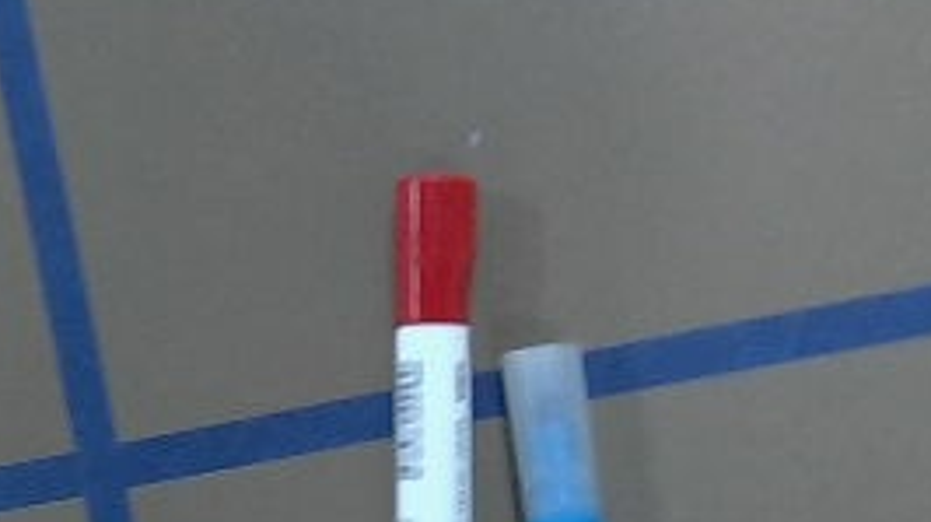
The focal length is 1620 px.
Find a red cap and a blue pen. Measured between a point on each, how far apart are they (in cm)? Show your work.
Red cap: pixel (432, 201), depth ≈ 32.6 cm
Blue pen: pixel (547, 408), depth ≈ 32.2 cm
Gap across the image ≈ 4.8 cm
Depth gap = 32.6 − 32.2 = 0.4 cm
Distance = √(gap across the image² + depth gap²) = √(4.8² + 0.4²) = 4.8 cm
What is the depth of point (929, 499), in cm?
31.9
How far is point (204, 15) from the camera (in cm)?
34.9
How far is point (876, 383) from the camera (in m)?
0.32
